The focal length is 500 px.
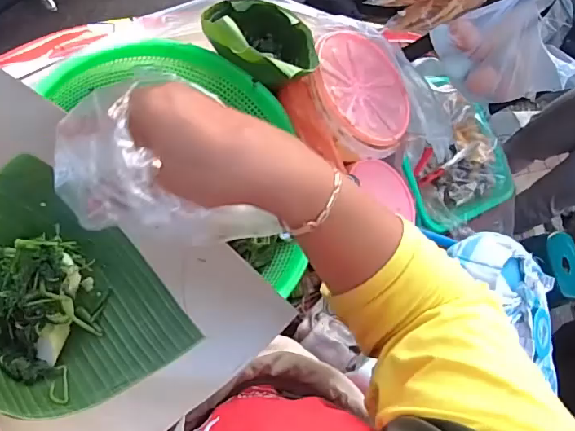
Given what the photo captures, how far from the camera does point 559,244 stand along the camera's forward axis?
1603mm

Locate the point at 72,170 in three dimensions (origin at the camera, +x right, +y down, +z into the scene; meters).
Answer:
(-0.138, -0.032, 0.305)

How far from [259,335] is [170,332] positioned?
0.07 metres

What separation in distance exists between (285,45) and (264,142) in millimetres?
444

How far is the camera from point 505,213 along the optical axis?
1.09 metres

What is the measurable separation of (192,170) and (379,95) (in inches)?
18.71

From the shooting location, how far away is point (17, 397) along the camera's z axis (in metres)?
0.31

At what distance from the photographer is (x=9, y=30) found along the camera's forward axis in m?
1.50

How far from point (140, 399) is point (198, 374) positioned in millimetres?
49

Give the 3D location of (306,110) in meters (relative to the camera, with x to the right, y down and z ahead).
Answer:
(0.026, -0.133, 0.624)

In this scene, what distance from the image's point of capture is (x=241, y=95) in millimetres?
629

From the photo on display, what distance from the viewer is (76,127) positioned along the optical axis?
1.028ft

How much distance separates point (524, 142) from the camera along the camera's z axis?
1.71 meters

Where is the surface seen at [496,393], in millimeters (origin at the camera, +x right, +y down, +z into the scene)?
(120, 94, 249)

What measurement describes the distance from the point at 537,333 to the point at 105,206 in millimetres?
533

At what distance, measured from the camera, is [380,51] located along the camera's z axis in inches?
27.68

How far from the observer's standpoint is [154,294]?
38.3 centimetres
